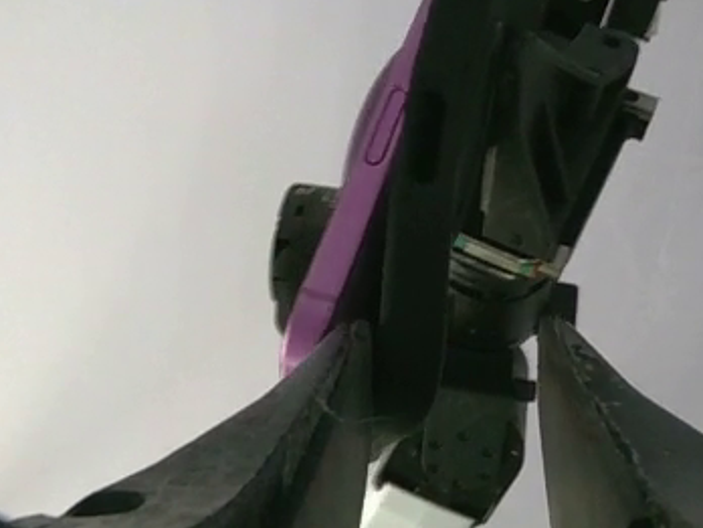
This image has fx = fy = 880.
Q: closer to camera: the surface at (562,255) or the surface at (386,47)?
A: The surface at (562,255).
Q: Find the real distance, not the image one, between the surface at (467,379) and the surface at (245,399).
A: About 513 millimeters.
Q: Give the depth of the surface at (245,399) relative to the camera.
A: About 865 millimeters.
